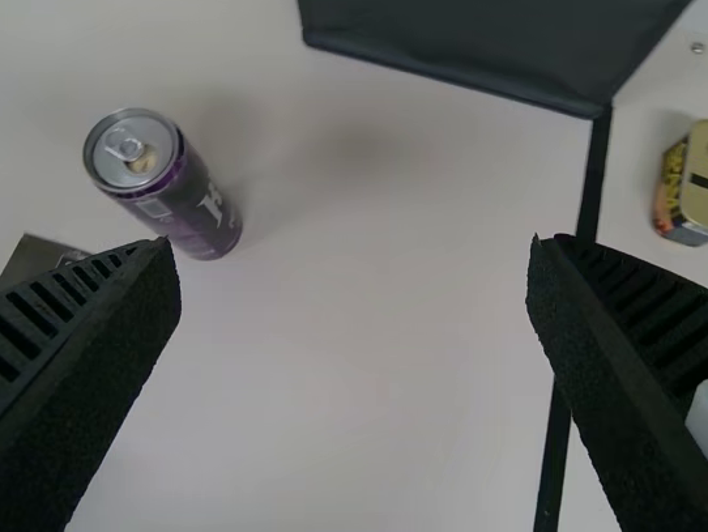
Were the photo reflected across its vertical midline, where would the black strip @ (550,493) end up, left or right?
left
Which way, right or left, is the wrong direction to pan the camera to centre the black strip?
left
